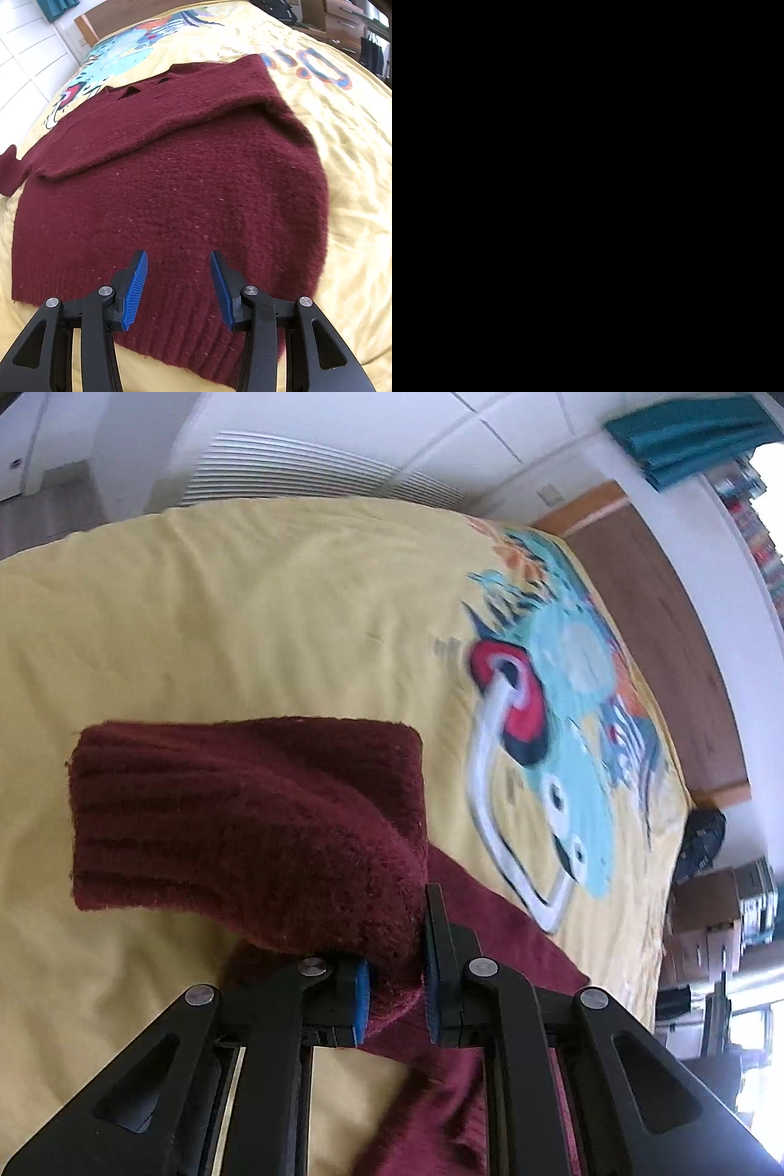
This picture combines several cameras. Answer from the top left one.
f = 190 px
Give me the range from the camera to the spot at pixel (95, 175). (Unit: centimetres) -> 21.2 centimetres.
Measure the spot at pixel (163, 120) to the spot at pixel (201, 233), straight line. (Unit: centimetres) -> 15.6 centimetres or so.
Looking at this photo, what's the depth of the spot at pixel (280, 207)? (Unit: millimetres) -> Roughly 138 millimetres from the viewpoint.
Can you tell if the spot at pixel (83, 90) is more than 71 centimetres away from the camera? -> nope
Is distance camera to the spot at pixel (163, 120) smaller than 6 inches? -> nope
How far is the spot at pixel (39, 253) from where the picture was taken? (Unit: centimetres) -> 18.1 centimetres or so.
